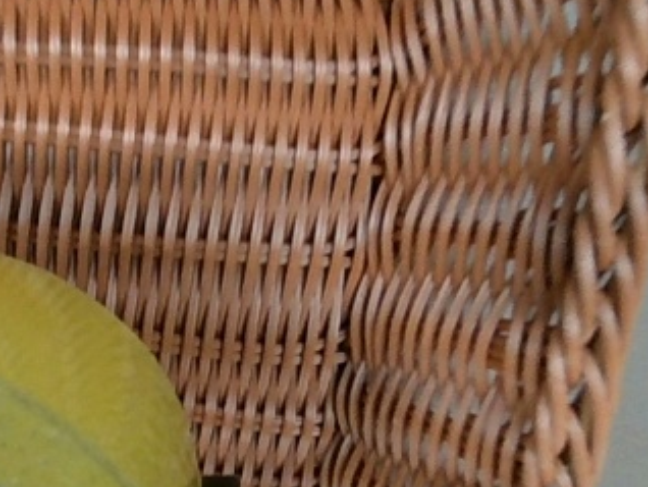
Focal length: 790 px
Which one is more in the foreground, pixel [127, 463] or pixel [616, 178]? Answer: pixel [127, 463]
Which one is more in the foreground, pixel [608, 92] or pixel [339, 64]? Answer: pixel [608, 92]
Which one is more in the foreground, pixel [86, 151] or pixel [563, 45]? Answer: pixel [563, 45]
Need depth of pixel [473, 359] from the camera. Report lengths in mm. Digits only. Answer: 166
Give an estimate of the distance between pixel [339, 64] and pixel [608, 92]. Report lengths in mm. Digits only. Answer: 68
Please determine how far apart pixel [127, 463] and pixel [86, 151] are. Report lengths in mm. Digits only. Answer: 98
